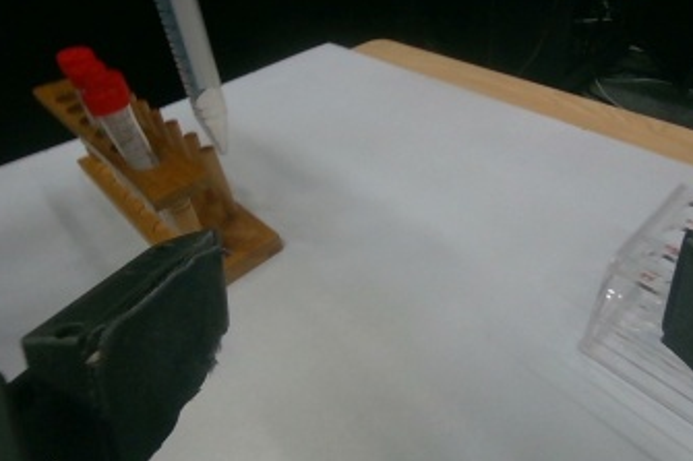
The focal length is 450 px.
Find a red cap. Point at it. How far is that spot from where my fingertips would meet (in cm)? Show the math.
Where the fingertips would meet: at (433, 246), depth ≈ 11.2 cm
Red cap: at (104, 94), depth ≈ 23.9 cm
Forward = object depth - fingertip depth = 23.9 - 11.2 = 12.7 cm
Right of the fingertips ≈ -16.6 cm
Down from the fingertips ≈ -7.4 cm
Straight-line distance = sqrt(forward^2 + right^2 + down^2) = sqrt(12.7^2 + (-16.6)^2 + (-7.4)^2) = 22.2 cm
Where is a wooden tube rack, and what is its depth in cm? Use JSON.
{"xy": [172, 197], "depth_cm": 24.9}
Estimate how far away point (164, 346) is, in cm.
6.7
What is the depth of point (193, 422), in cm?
23.4
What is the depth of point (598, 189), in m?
0.354
